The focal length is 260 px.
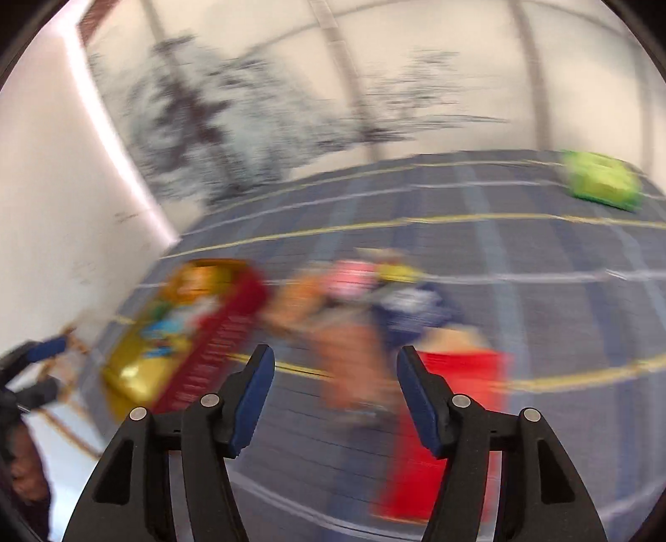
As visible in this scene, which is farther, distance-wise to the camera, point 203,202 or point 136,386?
point 203,202

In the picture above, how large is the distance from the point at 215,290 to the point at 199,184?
0.75m

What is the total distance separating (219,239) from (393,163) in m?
0.41

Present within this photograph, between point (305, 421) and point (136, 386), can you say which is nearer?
point (305, 421)

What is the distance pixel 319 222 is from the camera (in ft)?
1.34

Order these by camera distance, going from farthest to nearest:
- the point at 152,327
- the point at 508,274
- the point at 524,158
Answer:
the point at 524,158, the point at 152,327, the point at 508,274

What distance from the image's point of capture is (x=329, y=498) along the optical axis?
11.9 cm

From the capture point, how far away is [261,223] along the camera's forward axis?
50.1cm

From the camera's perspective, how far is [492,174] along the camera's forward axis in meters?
0.36

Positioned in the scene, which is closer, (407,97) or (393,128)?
(407,97)

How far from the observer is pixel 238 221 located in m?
0.56

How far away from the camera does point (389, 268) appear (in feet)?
0.79

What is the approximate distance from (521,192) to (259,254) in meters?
0.42

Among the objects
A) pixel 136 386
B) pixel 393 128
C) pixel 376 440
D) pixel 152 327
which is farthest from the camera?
pixel 393 128

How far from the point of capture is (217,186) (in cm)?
85.8

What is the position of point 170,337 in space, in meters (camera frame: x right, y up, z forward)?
(-0.207, -0.083, 0.274)

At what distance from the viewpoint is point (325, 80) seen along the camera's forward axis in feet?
1.84

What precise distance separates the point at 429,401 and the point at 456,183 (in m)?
0.39

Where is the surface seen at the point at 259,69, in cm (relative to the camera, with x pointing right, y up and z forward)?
(-21.0, 58.1, 55.0)

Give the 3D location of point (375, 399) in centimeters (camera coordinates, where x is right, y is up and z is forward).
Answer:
(2.8, -8.5, 15.5)

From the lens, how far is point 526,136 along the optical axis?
0.47 meters

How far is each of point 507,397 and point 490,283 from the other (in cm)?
11.2

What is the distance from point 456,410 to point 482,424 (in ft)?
0.04
